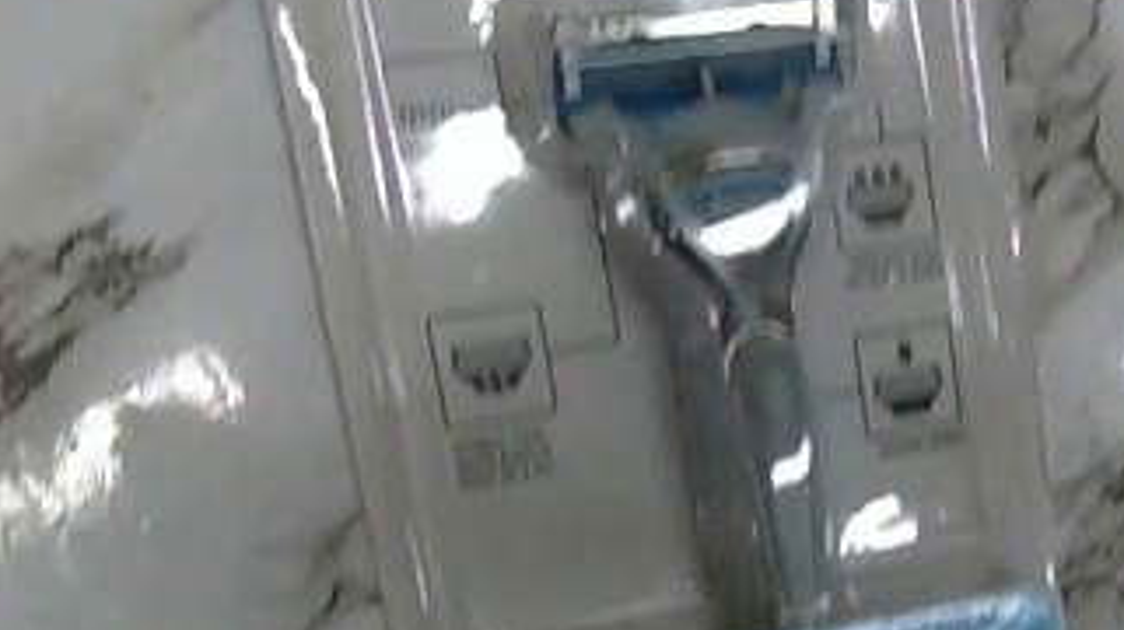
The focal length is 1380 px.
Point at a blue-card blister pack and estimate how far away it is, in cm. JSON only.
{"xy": [642, 68], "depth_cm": 18.6}
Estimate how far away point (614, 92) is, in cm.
18.8
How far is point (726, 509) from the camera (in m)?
0.21
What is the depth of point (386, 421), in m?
0.19
